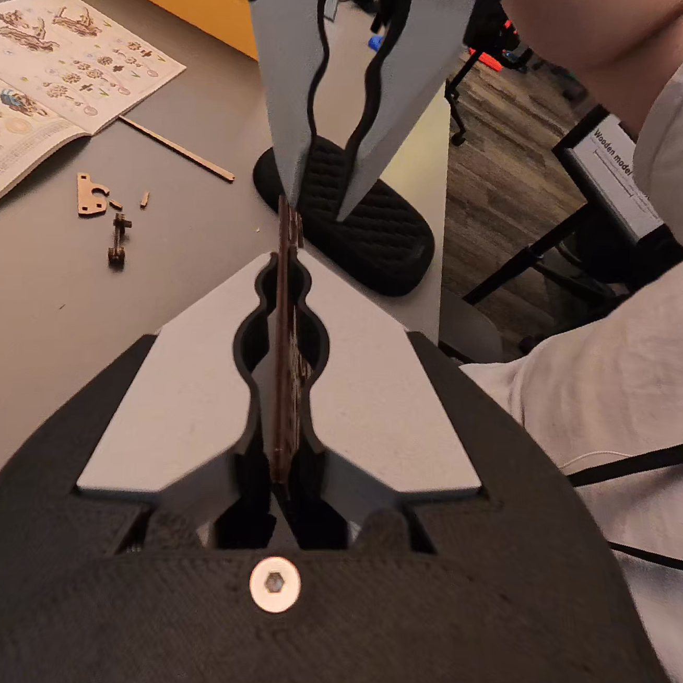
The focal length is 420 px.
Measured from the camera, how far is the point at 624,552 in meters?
0.262

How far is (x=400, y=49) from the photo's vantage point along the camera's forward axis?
0.118 metres

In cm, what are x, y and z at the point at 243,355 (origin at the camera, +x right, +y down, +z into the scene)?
(-2.2, 0.2, 9.1)

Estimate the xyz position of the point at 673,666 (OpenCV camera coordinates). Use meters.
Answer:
(0.151, 0.148, 0.241)

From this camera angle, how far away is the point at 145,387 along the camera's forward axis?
0.079 metres

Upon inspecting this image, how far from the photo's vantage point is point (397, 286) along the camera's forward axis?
37.3 centimetres

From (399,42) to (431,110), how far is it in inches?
22.89

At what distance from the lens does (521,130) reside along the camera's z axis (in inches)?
115.03

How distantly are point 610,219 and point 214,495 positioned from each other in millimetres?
787

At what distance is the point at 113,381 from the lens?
8.0cm

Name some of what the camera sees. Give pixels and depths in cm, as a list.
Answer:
- thin wooden sheet (283,360): 11.1 cm

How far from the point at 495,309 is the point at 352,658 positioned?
1.829m

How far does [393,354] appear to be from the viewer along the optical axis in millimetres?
92

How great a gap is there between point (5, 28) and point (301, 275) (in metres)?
0.390

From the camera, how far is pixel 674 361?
0.945 feet
